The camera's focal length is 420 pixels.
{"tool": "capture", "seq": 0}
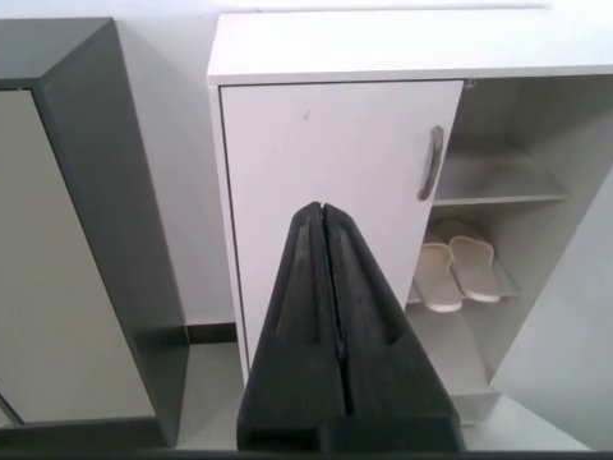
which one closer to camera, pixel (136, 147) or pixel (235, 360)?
pixel (136, 147)

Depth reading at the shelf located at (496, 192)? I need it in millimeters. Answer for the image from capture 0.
approximately 642 mm

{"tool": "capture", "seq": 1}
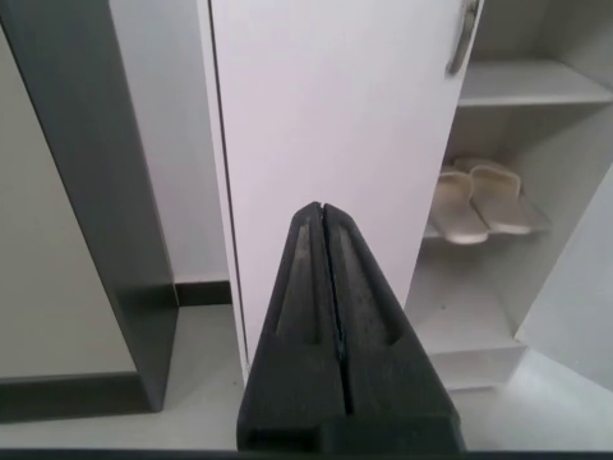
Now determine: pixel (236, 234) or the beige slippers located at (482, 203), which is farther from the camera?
the beige slippers located at (482, 203)

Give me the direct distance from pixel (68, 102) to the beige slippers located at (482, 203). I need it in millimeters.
approximately 603 mm

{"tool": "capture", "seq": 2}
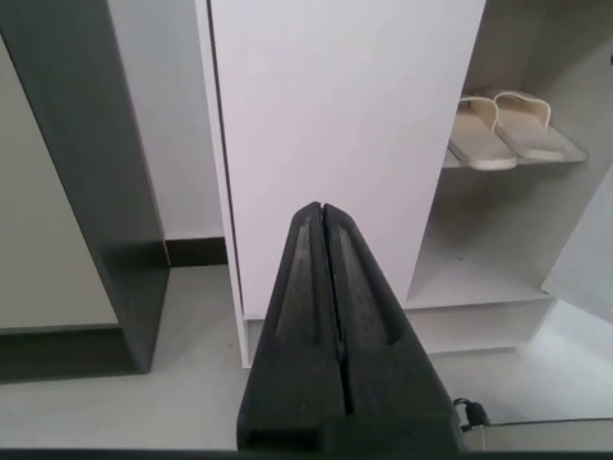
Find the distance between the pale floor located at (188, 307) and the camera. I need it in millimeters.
approximately 820 mm

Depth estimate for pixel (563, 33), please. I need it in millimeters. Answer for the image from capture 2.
approximately 631 mm

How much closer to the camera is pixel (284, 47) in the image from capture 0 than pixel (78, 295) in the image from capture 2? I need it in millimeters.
78 mm

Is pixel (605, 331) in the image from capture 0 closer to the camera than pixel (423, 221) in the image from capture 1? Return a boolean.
false

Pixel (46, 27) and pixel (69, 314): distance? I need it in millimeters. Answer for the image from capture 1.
approximately 370 mm

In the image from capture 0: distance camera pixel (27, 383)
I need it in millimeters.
approximately 667 mm

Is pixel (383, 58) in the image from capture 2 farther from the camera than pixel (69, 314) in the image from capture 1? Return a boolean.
false

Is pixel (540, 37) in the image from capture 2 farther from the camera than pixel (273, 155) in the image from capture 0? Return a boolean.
true

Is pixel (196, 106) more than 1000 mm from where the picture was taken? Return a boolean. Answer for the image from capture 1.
false

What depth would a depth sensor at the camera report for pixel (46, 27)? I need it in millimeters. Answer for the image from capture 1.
approximately 407 mm

